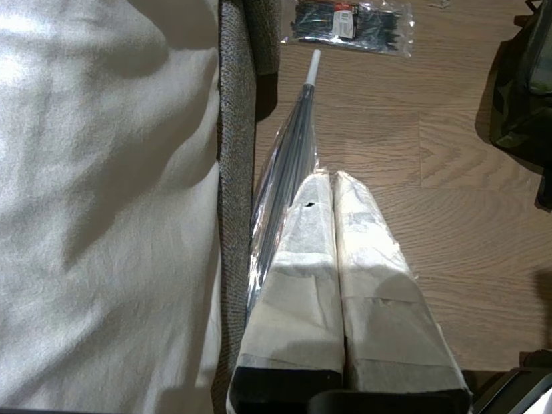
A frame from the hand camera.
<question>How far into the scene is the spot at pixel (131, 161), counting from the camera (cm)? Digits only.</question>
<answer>19.7</answer>
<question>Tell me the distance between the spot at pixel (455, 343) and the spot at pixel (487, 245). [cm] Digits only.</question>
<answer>15.7</answer>
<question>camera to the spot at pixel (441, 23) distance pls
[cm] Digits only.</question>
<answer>74.8</answer>
